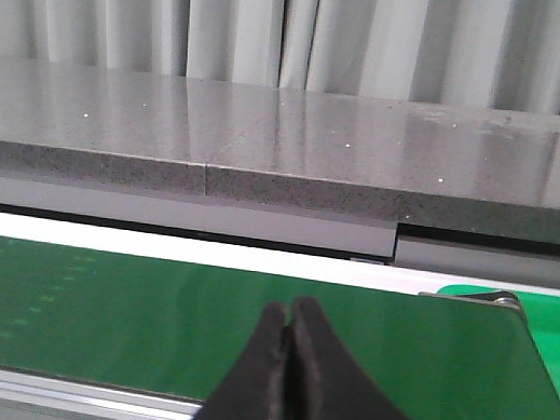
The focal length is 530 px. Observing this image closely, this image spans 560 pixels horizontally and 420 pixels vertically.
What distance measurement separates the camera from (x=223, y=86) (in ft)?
3.618

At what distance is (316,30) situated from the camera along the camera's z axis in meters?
1.082

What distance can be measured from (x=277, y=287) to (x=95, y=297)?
13.2cm

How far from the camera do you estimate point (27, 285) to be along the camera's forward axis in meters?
0.393

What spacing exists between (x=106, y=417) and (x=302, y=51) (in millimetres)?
933

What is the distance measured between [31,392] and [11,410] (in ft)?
0.074

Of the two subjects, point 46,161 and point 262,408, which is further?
point 46,161

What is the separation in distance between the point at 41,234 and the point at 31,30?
0.827 metres

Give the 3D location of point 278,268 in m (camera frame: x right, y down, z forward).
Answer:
(-0.001, 0.064, 0.589)

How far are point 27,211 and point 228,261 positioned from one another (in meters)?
0.276

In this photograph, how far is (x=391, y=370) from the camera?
0.327 m

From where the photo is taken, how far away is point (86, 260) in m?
0.431

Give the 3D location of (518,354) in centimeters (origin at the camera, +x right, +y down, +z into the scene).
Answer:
(15.7, 9.5, 35.3)

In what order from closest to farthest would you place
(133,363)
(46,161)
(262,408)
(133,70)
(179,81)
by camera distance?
(262,408)
(133,363)
(46,161)
(179,81)
(133,70)

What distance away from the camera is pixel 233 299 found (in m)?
0.390

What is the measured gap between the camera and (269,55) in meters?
1.122

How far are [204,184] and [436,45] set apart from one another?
27.02 inches

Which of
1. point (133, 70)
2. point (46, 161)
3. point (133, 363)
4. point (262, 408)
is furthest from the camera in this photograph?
point (133, 70)

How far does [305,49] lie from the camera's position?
43.75 inches

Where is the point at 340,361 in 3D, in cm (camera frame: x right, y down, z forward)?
(1.0, 2.4, 8.7)

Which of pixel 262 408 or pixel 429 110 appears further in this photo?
pixel 429 110

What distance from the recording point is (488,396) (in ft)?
1.024

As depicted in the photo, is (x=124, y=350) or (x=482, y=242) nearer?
(x=124, y=350)
